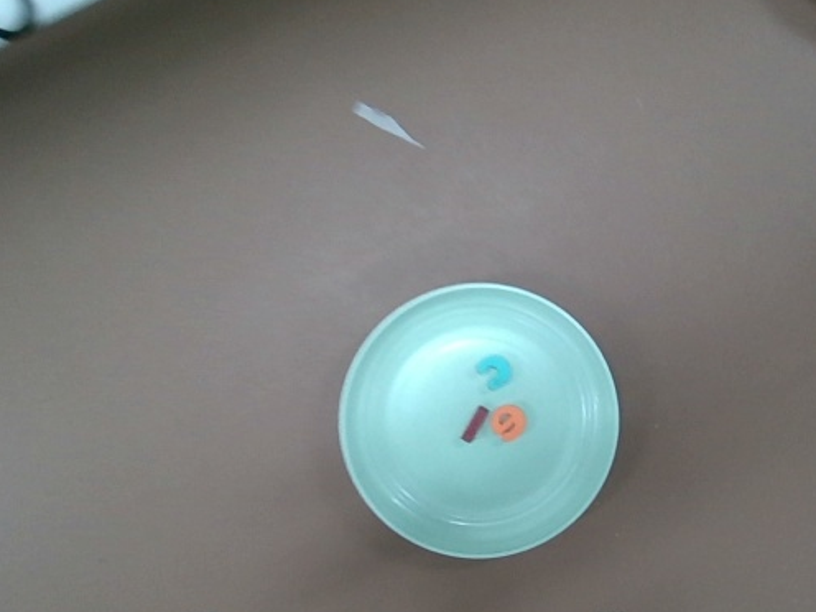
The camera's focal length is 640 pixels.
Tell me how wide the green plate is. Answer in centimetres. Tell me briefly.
19.8 cm, roughly.
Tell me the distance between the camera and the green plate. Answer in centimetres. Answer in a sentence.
It's roughly 47.3 cm from the lens.
